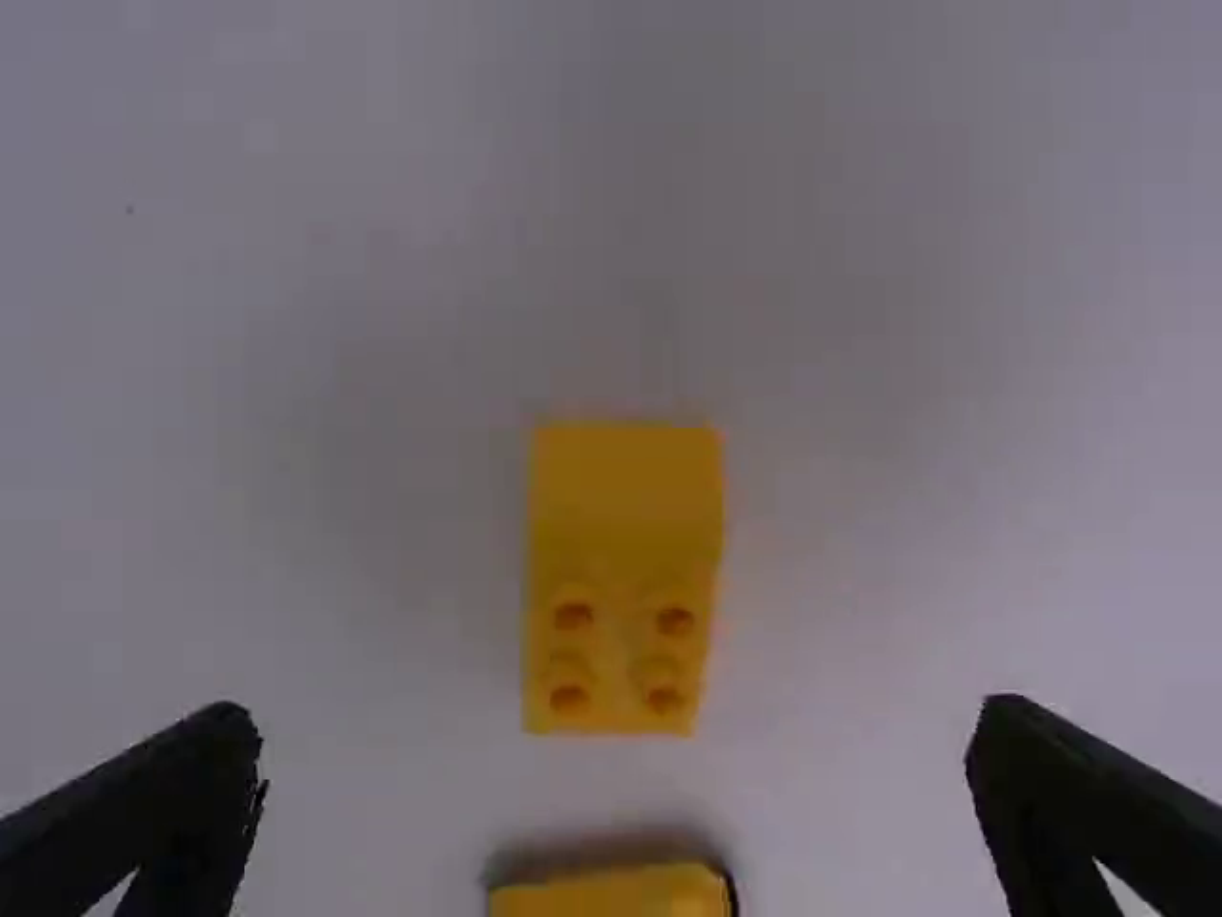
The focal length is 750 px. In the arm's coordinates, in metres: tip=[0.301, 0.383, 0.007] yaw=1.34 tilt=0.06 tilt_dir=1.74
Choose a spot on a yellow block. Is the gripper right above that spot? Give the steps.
Yellow block: at (684, 889)
Spot straight below the gripper: (611, 644)
Gap right in the image ≈ 0.014 m
Gap up in the image ≈ -0.071 m
Image right, in the arm's axes = (cos(yaw), sin(yaw)) = (cos(1.34), sin(1.34)) = (0.229, 0.973)
Image up, in the arm's axes = (-sin(yaw), cos(yaw)) = (-0.973, 0.229)
Move = gap right · image right + gap up · image up = 0.014 · (0.229, 0.973) + (-0.071) · (-0.973, 0.229) = (0.072, -0.003) m
Target = tip + move = (0.301, 0.383) + (0.072, -0.003) = (0.373, 0.380) m
Distance to move = √(0.072² + (-0.003)²) = 0.072 m
Lined up (within 0.02 m)? 0.072 ≥ 0.02, so no
